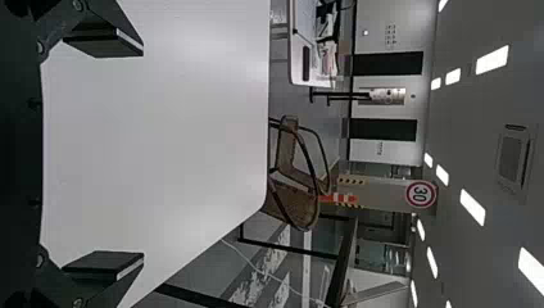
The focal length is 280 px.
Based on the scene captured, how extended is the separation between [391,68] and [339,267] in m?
9.33

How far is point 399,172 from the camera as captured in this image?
31.231ft

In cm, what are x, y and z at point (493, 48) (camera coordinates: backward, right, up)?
(-435.0, 341.6, 164.9)

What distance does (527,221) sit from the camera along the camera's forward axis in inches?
121.33

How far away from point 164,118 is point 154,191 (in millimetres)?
87

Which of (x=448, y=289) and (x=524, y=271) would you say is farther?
(x=448, y=289)

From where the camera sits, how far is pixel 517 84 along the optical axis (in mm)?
3532

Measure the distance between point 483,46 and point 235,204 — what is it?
19.551 feet

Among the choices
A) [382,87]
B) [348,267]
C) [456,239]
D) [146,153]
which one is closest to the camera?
[146,153]

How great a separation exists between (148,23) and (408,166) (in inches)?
403.98

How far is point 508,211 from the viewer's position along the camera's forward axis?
350.1 centimetres

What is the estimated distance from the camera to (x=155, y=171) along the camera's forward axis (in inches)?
12.70

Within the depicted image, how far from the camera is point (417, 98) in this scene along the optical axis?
9.13 meters

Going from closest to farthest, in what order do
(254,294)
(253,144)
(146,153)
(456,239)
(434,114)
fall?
(146,153) < (253,144) < (254,294) < (456,239) < (434,114)

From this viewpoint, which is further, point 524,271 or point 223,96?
point 524,271

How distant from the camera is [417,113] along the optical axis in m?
9.19

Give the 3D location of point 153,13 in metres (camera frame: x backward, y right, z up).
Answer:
(-0.306, -0.136, 0.154)

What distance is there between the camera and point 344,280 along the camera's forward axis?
4.022 feet

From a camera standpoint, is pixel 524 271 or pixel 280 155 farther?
pixel 524 271

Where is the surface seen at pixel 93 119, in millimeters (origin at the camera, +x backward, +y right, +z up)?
(-248, -164, 29)

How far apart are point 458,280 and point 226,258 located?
494.9cm

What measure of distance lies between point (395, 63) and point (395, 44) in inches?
23.77

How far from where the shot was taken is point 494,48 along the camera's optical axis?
4.31m
